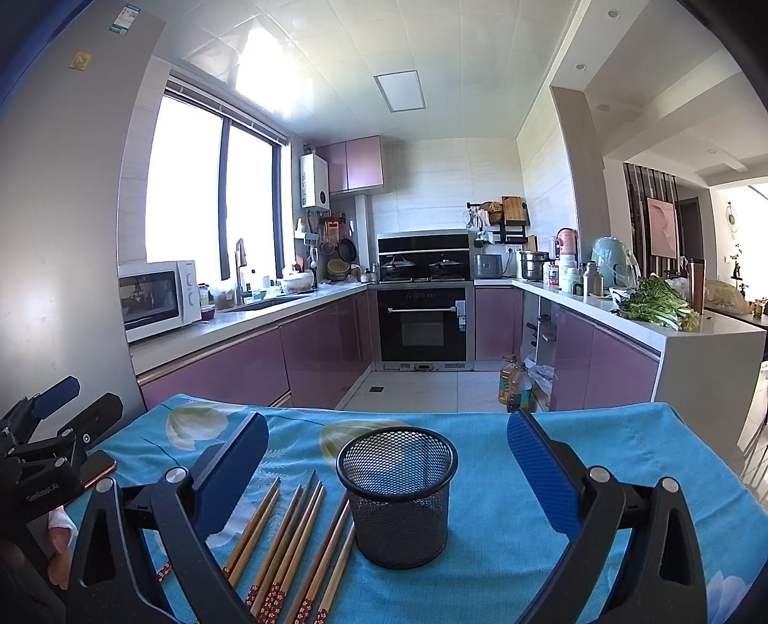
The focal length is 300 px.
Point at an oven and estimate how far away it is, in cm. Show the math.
Position in the image: (425, 319)
Edges: (378, 326), (474, 326)
Size in pixels = 474 − 378 = 96 px
Physical size ≈ 81.7 cm
Depth = focal length × physical size ÷ size in pixels = 300 × 81.7 ÷ 96 = 255.3 cm
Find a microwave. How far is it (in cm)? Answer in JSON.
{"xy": [158, 293], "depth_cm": 77.3}
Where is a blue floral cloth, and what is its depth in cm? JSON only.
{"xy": [502, 549], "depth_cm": 18.6}
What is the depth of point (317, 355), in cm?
160.9
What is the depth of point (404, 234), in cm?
277.8
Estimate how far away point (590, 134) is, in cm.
124.2
